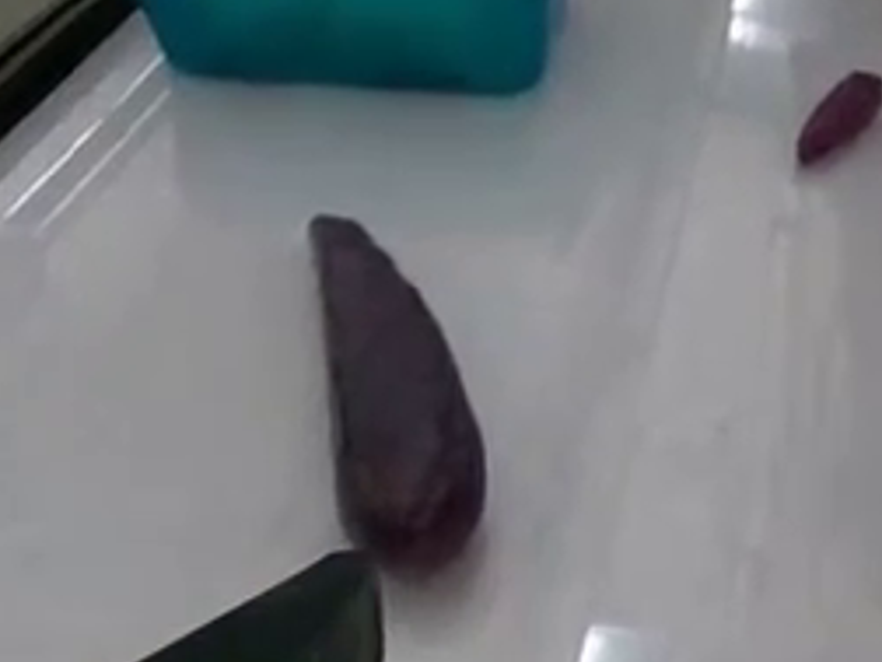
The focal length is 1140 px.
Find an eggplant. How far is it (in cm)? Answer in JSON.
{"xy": [411, 443], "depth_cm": 29.7}
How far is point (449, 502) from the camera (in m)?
0.292
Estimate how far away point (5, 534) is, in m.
0.315
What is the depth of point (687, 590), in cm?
30.3
